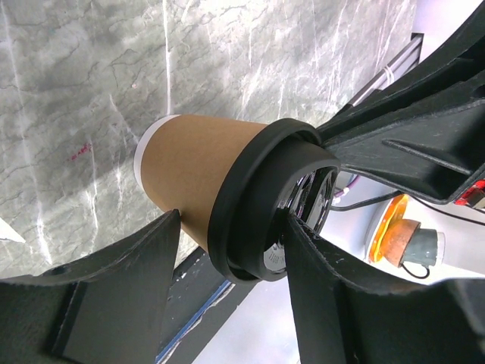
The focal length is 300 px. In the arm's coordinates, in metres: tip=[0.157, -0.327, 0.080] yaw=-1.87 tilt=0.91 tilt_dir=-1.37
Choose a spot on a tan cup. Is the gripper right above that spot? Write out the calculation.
Tan cup: at (186, 155)
Spot straight below the gripper: (229, 219)
Error right in the picture ≈ -0.005 m
Error up in the picture ≈ 0.029 m
Picture right, in the arm's axes = (cos(yaw), sin(yaw)) = (cos(-1.87), sin(-1.87)) = (-0.295, -0.956)
Picture up, in the arm's axes = (-sin(yaw), cos(yaw)) = (0.956, -0.295)
Move = error right × picture right + error up × picture up = -0.005 × (-0.295, -0.956) + 0.029 × (0.956, -0.295) = (0.029, -0.004) m
Target = tip + move = (0.157, -0.327) + (0.029, -0.004) = (0.186, -0.331) m
Distance to move = √(0.029² + (-0.004)²) = 0.029 m
Lined up (within 0.02 m)? 0.029 ≥ 0.02, so no
